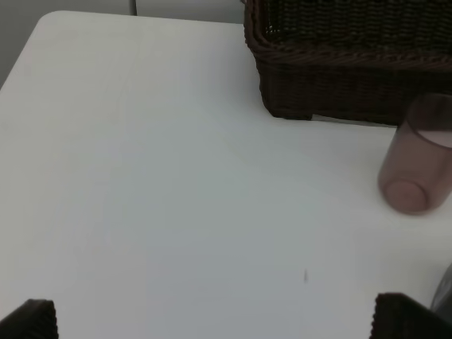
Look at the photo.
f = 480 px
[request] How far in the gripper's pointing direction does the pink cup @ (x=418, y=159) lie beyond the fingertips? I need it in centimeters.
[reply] 28.1 cm forward.
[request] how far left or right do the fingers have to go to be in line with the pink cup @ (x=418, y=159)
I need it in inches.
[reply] About 7.0 in to the right.
